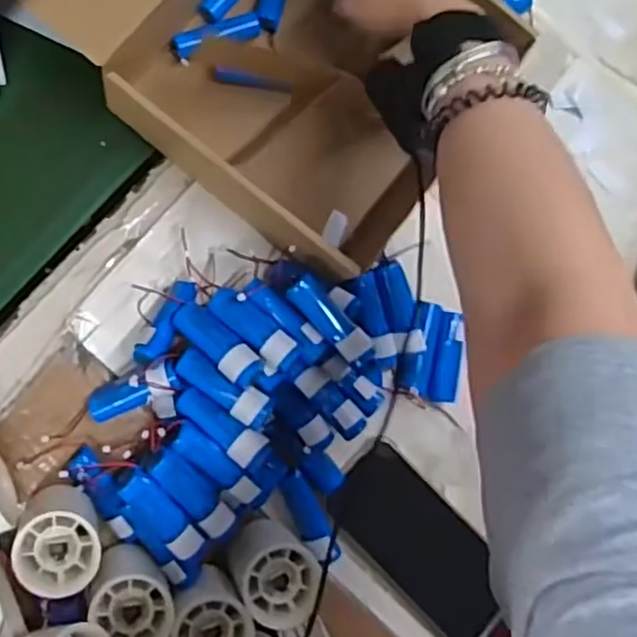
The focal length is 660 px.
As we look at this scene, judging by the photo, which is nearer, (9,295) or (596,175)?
(9,295)

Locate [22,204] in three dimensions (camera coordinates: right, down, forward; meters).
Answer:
(-0.242, -0.093, 0.494)

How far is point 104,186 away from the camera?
1.673 ft

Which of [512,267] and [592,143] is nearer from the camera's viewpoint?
[512,267]

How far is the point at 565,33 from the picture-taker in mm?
628

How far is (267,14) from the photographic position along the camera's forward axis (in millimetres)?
523

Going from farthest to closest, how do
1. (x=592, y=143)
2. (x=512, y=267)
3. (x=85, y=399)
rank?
(x=592, y=143) > (x=85, y=399) > (x=512, y=267)

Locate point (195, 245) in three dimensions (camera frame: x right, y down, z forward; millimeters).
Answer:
(-103, -62, 524)

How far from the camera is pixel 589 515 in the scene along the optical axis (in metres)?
0.24

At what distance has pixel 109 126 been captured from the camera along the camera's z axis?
0.50 metres

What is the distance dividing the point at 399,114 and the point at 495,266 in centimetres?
16.0

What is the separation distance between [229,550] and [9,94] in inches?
15.59

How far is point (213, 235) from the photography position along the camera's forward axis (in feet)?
1.74

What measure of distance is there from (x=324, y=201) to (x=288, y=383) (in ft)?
0.53

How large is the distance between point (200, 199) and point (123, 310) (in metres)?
0.11

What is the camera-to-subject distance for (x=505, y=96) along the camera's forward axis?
0.38 meters

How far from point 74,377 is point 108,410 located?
0.130ft

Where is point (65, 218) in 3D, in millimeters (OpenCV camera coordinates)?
(-208, -82, 503)

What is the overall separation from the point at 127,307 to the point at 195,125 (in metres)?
0.17

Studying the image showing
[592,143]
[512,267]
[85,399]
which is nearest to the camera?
[512,267]

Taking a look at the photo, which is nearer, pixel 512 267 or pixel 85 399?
pixel 512 267

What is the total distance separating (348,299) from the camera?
514mm

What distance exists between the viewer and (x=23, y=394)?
481 mm
